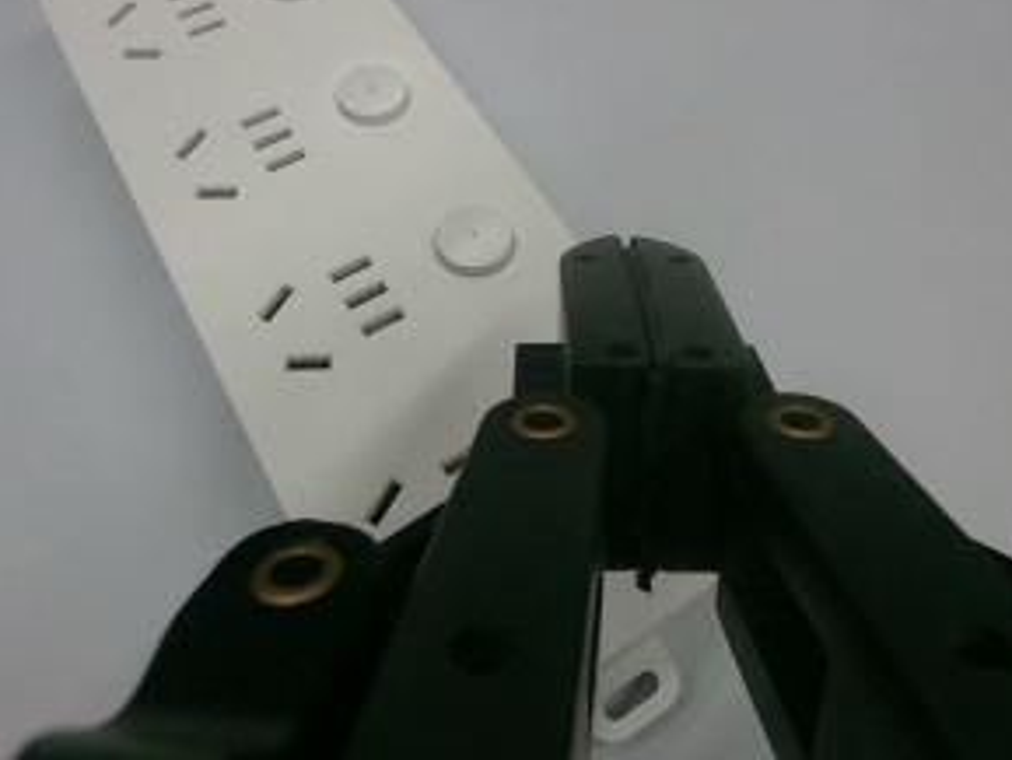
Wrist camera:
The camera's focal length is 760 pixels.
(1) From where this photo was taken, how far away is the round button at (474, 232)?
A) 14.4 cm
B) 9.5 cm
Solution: A
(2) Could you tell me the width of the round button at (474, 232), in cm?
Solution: 1.4 cm
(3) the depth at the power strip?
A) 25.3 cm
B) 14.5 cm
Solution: B
